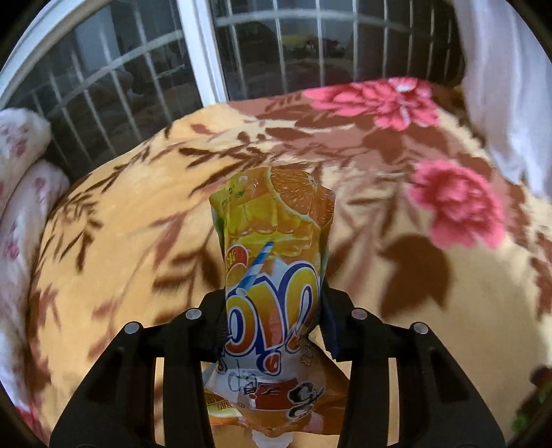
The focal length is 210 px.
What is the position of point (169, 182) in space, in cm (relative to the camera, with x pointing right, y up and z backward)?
(-15.7, 6.1, -27.7)

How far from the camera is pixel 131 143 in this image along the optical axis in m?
0.493

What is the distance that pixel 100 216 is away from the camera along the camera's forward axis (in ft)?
0.832

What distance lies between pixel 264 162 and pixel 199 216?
11.4cm

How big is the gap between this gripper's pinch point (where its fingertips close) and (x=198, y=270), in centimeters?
9.4

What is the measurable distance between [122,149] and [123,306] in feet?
1.821

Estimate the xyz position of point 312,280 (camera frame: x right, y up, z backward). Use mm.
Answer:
(14, -23, -83)

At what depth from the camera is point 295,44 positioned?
0.399 meters

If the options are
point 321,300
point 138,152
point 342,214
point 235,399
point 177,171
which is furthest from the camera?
point 138,152

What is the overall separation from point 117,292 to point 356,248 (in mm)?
255

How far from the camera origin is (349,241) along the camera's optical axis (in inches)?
7.75

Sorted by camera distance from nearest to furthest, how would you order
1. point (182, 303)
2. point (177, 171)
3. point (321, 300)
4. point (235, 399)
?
point (235, 399), point (321, 300), point (182, 303), point (177, 171)

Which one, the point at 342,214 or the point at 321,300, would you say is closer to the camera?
the point at 321,300

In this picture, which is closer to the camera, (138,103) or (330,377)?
(330,377)

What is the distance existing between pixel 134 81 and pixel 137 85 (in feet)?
0.057

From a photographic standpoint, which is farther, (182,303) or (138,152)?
(138,152)

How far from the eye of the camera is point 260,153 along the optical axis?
0.292 metres

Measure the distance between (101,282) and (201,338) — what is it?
8.47 inches

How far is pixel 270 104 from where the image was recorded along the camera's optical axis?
395 millimetres

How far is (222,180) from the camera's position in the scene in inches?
10.44

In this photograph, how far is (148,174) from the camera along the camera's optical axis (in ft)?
0.963

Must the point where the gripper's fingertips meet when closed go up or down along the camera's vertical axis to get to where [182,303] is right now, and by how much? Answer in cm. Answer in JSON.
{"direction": "down", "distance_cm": 3.6}

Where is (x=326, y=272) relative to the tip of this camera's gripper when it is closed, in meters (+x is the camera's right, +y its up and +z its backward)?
(0.044, -0.009, -0.052)

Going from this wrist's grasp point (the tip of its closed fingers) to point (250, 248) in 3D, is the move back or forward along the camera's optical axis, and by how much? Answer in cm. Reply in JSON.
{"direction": "back", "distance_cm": 4.9}

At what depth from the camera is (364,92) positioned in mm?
391

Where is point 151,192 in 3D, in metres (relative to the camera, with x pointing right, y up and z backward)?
(-0.184, 0.046, -0.269)

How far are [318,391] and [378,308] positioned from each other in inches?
4.68
